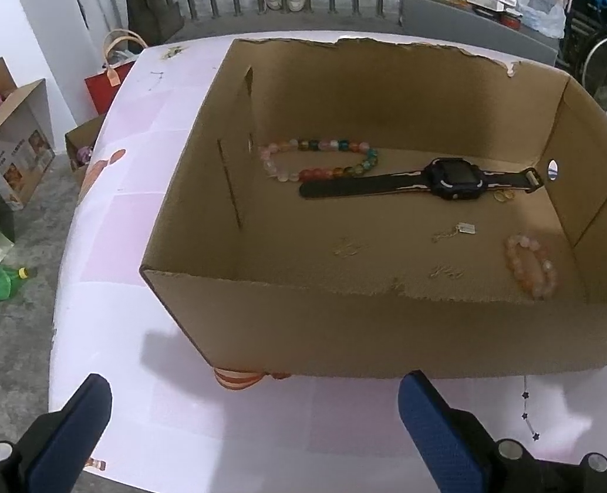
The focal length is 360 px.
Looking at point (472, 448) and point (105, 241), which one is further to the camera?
point (105, 241)

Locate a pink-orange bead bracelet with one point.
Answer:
(529, 266)

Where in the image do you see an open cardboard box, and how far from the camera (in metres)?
[430, 327], 0.136 metres

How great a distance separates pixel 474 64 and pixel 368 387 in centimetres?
26.1

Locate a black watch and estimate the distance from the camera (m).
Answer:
[447,179], 0.286 m

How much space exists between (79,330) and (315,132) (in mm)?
263

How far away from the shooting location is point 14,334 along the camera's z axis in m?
0.704

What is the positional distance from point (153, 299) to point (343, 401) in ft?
0.490

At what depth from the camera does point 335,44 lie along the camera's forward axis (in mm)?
252

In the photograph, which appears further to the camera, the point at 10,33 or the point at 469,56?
the point at 10,33

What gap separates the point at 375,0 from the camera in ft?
6.073

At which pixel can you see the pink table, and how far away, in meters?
[300,421], 0.194 meters

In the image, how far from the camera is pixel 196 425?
0.192 metres

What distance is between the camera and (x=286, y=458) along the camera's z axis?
182 mm

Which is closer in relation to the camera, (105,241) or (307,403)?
(307,403)

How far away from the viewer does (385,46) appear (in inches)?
9.83

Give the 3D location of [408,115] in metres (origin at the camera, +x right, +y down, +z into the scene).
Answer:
(0.095, -0.117, 0.298)

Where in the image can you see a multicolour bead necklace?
(312, 162)

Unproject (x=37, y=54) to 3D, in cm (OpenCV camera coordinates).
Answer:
(-80.4, -64.2, 79.3)

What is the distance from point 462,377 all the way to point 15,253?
3.919 ft

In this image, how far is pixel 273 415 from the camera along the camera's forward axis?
0.644 feet

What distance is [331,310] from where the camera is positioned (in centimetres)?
12.9
